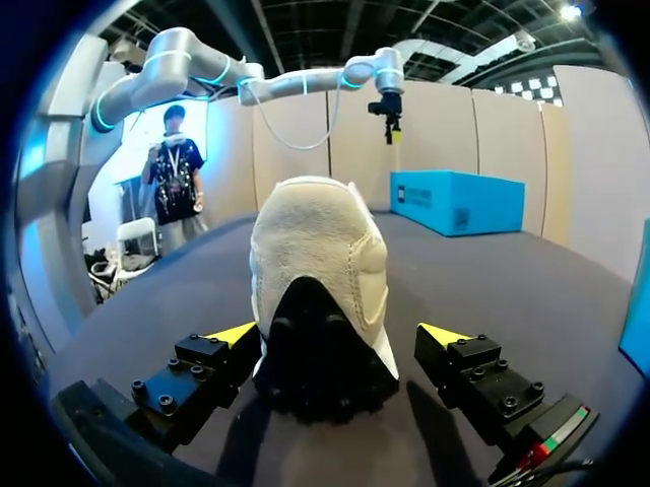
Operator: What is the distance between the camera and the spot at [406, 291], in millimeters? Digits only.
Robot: 228
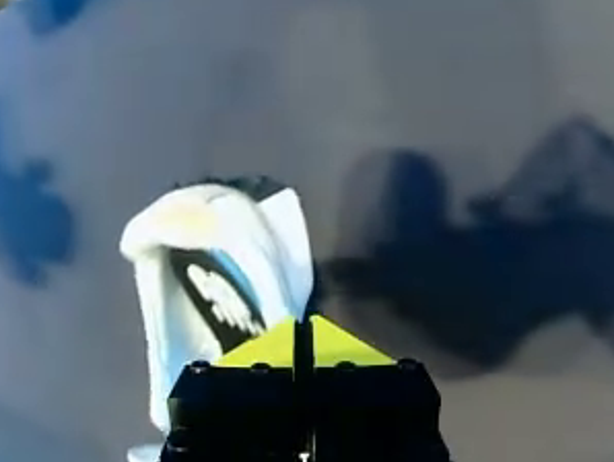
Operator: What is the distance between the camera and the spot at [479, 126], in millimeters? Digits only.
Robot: 270
